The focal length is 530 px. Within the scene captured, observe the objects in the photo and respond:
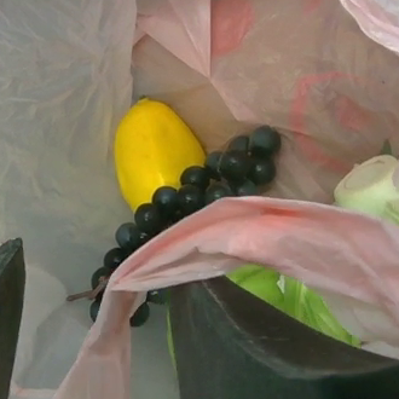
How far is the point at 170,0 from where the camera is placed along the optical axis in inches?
13.47

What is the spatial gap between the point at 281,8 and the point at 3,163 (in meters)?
0.19

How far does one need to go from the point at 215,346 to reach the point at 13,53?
0.685 feet

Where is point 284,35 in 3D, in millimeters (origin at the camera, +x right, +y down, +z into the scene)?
(49, -97, 323)

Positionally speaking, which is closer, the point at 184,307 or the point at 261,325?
the point at 261,325

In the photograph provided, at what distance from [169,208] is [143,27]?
0.13m

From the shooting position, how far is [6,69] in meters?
0.25

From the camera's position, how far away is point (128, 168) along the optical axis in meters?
0.35

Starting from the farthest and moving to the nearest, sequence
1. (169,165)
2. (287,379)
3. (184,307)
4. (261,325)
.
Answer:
1. (169,165)
2. (184,307)
3. (261,325)
4. (287,379)

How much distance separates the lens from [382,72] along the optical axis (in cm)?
30.2

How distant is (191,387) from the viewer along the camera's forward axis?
116mm

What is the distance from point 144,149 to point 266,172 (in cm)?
8.1

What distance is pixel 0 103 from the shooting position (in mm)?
256

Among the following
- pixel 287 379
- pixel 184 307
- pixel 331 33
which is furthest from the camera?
pixel 331 33

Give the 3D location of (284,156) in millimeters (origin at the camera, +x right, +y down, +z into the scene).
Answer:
(50, -26, 334)

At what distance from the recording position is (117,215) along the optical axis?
14.55 inches

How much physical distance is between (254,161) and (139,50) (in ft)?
0.38

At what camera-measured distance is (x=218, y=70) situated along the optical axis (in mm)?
340

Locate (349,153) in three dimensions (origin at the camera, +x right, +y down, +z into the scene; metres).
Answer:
(0.083, -0.027, 0.317)

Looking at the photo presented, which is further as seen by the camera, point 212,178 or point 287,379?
point 212,178

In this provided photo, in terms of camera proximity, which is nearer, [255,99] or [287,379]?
[287,379]

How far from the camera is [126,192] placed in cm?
36.1

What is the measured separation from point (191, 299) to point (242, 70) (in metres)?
0.24
